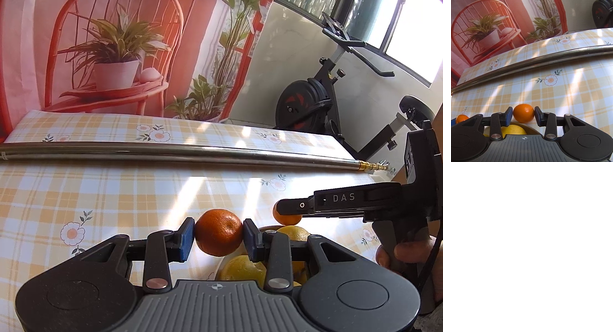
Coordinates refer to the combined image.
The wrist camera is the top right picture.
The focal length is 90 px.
The bowl located at <527, 127> — depth? 13.6 centimeters.
The surface at <505, 35> is how far from the camera? 54.8 centimeters.
In this picture, how far from the camera is the surface at <509, 89>? 24.1 centimeters.
Please report the distance between the lens and the surface at <561, 103>. 17.5 centimeters.
So how far away from us is the surface at <528, 89> in this picture? 21.9 centimeters.
What is the depth value of the surface at <475, 71>? 38.5 centimeters.
Compare the depth of the surface at <494, 35> and the surface at <481, 16>; which is closer to the camera? The surface at <481, 16>.
From the bowl located at <527, 127>, how far is the surface at <494, 35>? 56.6 centimeters.
